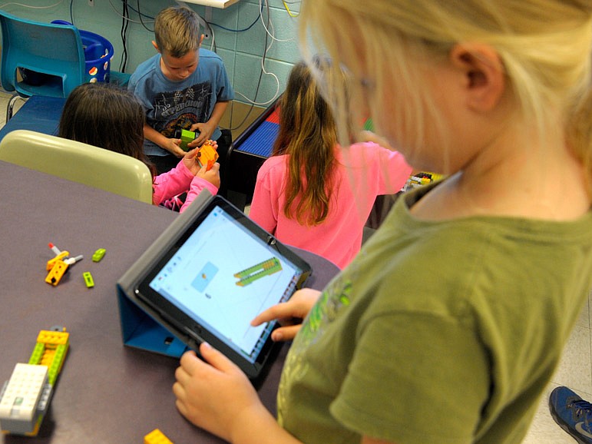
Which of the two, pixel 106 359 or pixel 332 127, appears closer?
pixel 106 359

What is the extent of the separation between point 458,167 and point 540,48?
111mm

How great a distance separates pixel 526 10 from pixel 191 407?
515 mm

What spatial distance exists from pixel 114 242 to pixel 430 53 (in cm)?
64

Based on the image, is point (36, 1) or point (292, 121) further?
point (36, 1)

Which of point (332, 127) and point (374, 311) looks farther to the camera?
point (332, 127)

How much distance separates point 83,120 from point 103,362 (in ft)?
3.42

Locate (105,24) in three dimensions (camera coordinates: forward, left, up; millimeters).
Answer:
(3031, 1129, 1168)

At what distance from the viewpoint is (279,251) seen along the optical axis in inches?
31.5

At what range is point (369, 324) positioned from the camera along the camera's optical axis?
39 centimetres

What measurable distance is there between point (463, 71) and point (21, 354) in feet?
1.99

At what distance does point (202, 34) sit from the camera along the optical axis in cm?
217

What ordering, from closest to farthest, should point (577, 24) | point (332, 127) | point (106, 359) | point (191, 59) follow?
point (577, 24) → point (106, 359) → point (332, 127) → point (191, 59)

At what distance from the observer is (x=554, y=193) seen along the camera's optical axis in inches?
14.9

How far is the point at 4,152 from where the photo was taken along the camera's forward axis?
116cm

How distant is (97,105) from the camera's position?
1491 mm

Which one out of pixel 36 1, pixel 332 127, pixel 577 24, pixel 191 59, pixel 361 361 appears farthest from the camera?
pixel 36 1

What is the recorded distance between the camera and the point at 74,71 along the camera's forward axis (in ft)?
7.17

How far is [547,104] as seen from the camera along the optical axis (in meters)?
0.35

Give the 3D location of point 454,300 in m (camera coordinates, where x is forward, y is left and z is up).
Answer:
(0.35, -0.11, -0.05)

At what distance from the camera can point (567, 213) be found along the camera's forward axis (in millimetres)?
378

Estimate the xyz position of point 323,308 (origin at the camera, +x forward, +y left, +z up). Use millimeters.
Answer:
(527, -28, -89)

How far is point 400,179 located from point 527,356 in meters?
1.03
